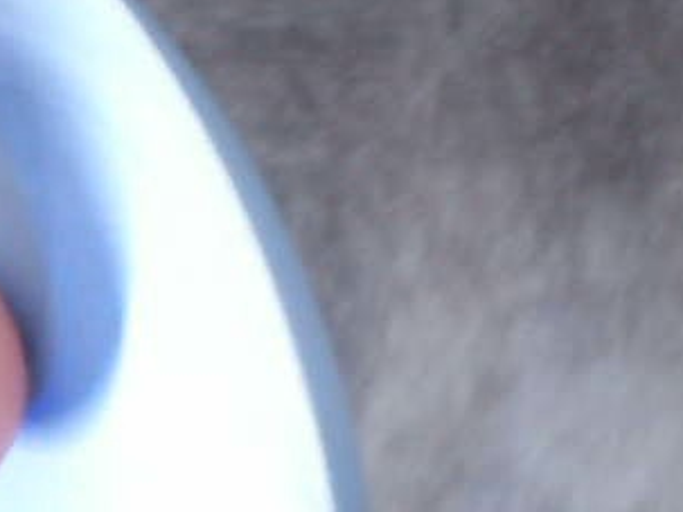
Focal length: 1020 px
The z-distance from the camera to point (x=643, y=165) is 17 cm.
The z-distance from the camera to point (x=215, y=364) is 14 cm.
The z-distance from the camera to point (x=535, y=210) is 18 cm.
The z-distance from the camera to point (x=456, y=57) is 19 cm.
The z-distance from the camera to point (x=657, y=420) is 17 cm.
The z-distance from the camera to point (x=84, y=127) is 15 cm.
